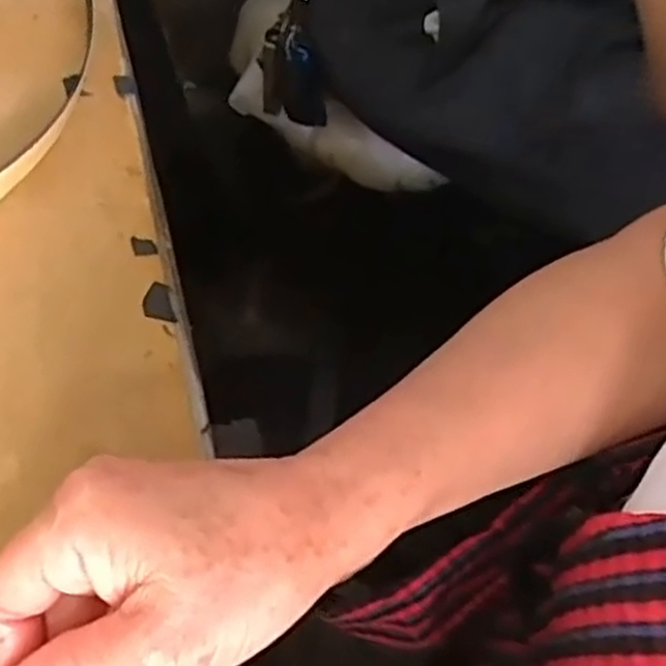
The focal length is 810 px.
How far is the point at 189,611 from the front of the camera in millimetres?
213

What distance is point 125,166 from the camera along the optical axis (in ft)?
1.075

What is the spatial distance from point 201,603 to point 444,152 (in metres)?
0.440

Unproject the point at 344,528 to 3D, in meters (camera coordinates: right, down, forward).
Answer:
(0.003, 0.055, 0.232)

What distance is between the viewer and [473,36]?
541 millimetres

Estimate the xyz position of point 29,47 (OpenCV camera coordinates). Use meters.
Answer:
(-0.128, -0.121, 0.327)

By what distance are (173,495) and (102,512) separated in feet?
0.064

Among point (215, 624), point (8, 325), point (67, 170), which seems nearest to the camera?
point (215, 624)

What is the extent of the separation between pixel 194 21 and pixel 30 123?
20.89 inches

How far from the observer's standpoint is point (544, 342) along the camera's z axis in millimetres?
283

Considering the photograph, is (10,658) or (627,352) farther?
(627,352)

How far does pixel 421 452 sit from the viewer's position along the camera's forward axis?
0.248 metres

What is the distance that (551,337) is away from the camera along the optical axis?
0.285 m

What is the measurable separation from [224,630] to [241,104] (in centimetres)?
60.1

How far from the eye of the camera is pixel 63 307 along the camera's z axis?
294 mm

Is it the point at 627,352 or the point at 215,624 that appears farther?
the point at 627,352

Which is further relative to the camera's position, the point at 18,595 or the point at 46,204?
the point at 46,204

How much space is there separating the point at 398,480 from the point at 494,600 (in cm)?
27.0

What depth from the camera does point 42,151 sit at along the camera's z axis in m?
0.313

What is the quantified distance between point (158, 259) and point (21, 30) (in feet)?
0.387

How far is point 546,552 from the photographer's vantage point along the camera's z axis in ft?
1.486

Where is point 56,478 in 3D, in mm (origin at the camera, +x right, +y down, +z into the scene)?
(-95, 50, 273)

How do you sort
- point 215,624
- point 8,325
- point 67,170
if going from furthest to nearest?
point 67,170 > point 8,325 > point 215,624
